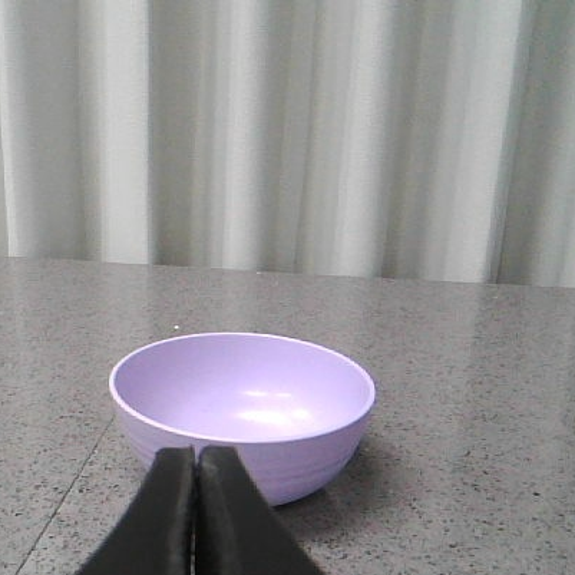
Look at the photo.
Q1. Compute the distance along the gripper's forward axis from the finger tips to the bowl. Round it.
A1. 26 cm forward.

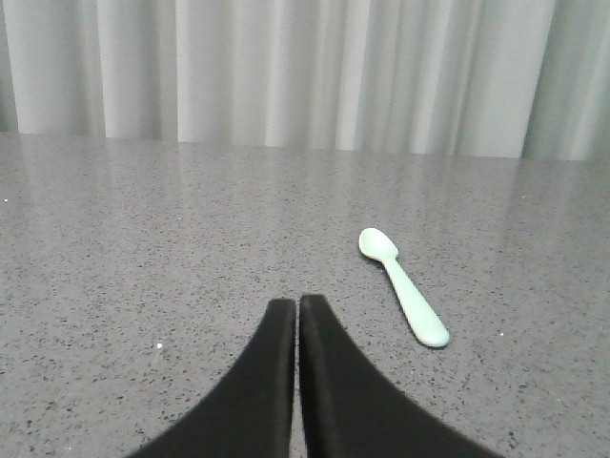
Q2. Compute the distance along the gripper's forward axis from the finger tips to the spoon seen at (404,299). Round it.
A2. 19 cm forward.

